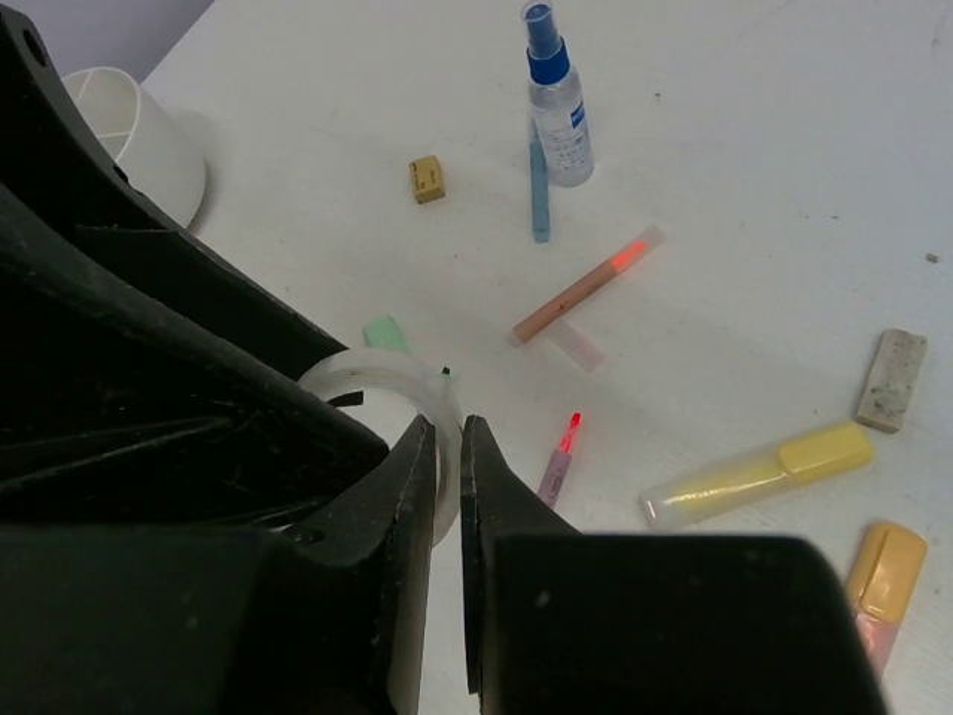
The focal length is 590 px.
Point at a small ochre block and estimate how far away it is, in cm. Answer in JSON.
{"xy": [425, 170], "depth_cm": 43.9}
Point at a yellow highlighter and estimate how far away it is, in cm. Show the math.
Location: (836, 450)
Edge pixels: (647, 512), (867, 439)
Size in the image = √((867 - 647)² + (512 - 439)²) = 232 px
Physical size ≈ 11.6 cm
Distance = focal length × physical size / size in the image = 590 × 11.6 / 232 = 29.5 cm
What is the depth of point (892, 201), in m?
0.34
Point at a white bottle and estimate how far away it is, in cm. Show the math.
Location: (557, 107)
Edge pixels: (528, 97), (579, 88)
Size in the image = √((579 - 528)² + (97 - 88)²) = 52 px
Physical size ≈ 3.1 cm
Distance = focal length × physical size / size in the image = 590 × 3.1 / 52 = 35.2 cm
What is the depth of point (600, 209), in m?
0.40
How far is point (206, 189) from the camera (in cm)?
52.0
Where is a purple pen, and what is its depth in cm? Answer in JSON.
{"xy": [557, 468], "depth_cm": 33.7}
